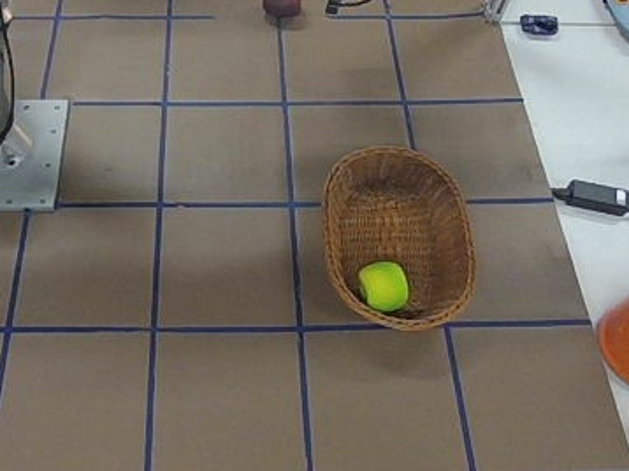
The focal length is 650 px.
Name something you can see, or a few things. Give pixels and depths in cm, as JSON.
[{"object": "green apple", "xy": [383, 285], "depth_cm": 99.8}, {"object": "small blue device", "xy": [531, 23], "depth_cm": 149.3}, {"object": "black power adapter", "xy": [603, 197], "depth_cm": 125.0}, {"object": "wicker basket", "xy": [397, 220], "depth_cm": 114.1}]
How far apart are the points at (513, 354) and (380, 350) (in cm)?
21.1
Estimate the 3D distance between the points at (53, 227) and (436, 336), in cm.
68.2
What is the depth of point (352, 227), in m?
1.14
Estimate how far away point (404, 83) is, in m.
1.32
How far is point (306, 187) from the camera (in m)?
1.20
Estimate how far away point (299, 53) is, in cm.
136.6
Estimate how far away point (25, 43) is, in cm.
138.7
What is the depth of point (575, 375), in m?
1.02
